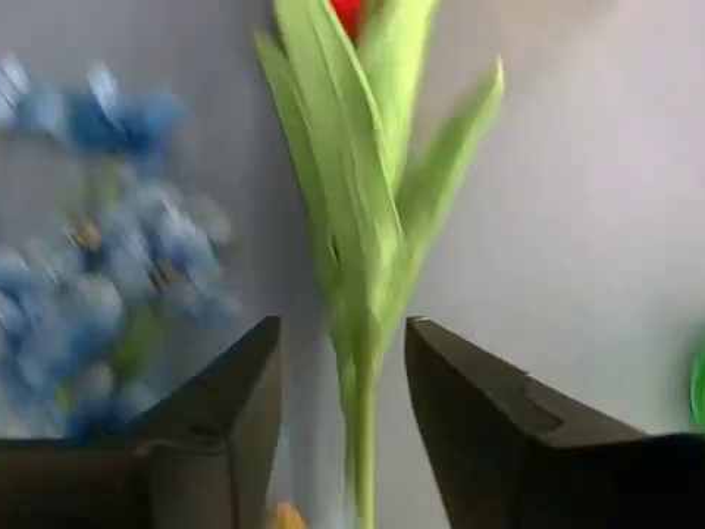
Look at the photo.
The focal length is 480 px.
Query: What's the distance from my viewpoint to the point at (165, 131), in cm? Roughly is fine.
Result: 14
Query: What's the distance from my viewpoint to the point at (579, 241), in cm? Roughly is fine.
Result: 19
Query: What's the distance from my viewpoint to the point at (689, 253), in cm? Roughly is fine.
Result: 20
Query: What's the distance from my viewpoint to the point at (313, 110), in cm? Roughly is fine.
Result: 12
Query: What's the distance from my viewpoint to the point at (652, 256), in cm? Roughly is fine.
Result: 20
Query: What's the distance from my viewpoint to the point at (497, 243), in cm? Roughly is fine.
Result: 17
